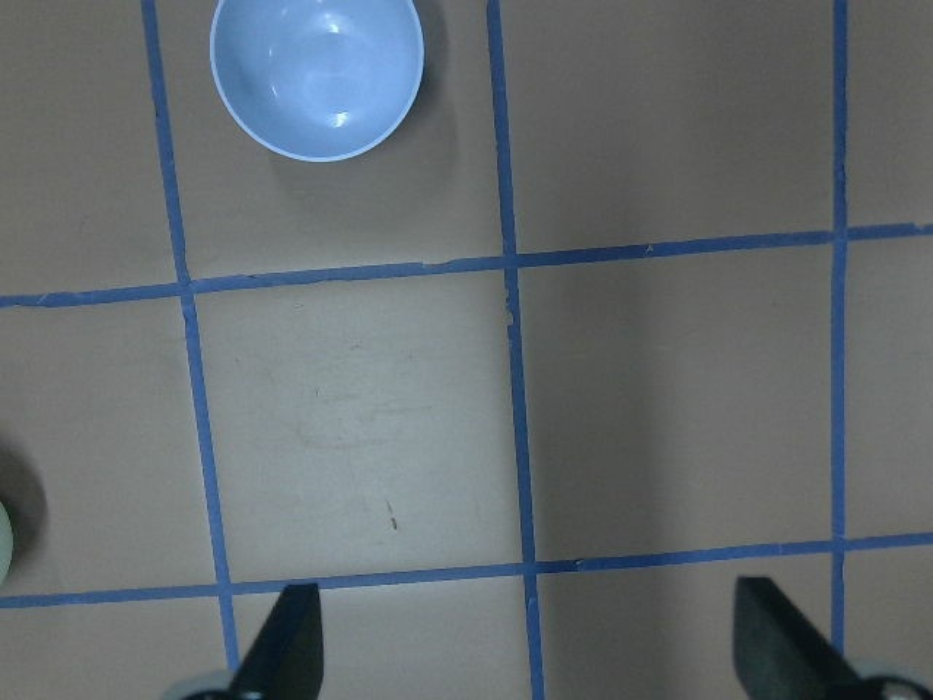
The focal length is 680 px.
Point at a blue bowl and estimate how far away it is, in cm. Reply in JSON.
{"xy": [315, 76], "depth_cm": 47.2}
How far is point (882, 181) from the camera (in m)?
0.49
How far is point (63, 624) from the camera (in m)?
0.54
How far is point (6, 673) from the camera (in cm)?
54.8
